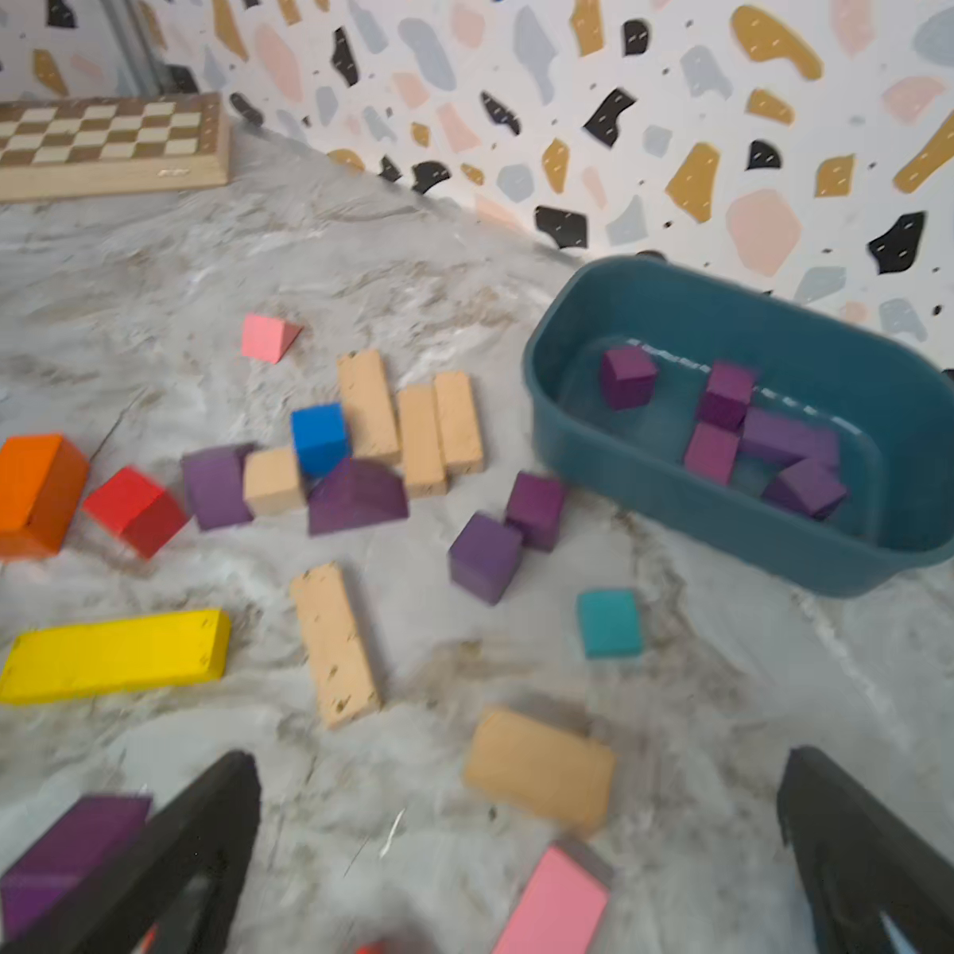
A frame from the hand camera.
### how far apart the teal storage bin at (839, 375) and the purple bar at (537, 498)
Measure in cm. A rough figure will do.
23 cm

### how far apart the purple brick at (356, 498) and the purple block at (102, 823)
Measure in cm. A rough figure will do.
16 cm

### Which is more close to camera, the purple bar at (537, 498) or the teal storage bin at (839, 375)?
the purple bar

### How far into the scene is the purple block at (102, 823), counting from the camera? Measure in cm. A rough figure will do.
21 cm

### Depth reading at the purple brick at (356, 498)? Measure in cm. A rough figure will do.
30 cm

